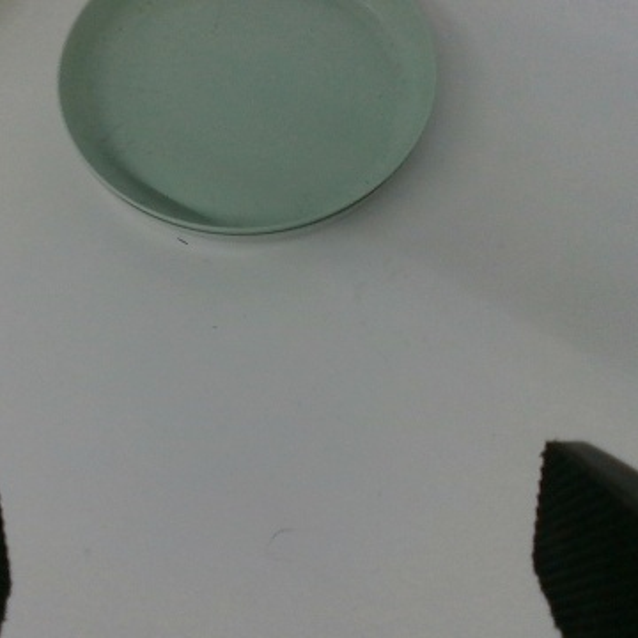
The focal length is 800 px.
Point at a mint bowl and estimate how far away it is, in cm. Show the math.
Position in the image: (250, 107)
Opposite edges: (64, 117), (429, 117)
Apparent span = 429 - 64 = 365 px
True span ≈ 18.0 cm
Depth = focal length · true span / apparent span = 800 · 18.0 / 365 = 39.5 cm
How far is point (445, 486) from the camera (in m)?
0.334
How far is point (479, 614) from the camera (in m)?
0.314
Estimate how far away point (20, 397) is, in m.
0.353
